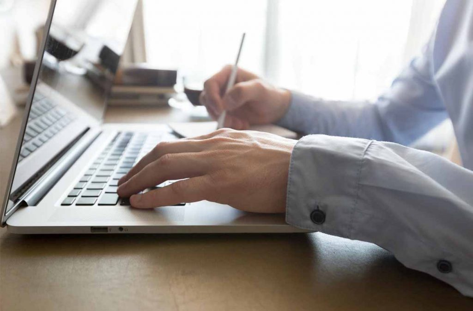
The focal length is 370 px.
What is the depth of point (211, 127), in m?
0.85
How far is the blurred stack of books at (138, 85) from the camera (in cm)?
127.1
